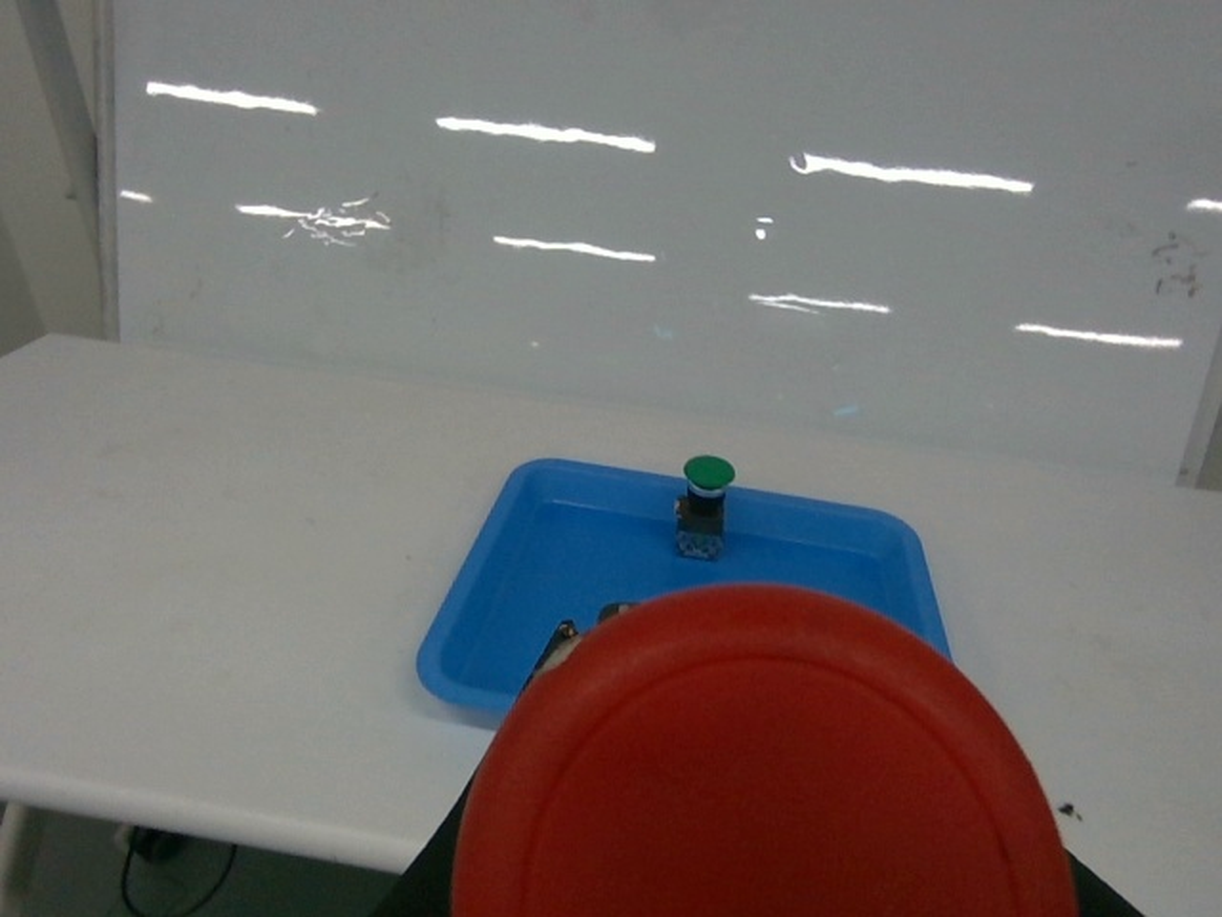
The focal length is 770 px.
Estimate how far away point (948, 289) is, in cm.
76.2
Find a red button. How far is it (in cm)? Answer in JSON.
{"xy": [762, 763], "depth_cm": 7.1}
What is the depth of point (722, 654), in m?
0.078
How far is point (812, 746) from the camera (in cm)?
7.2
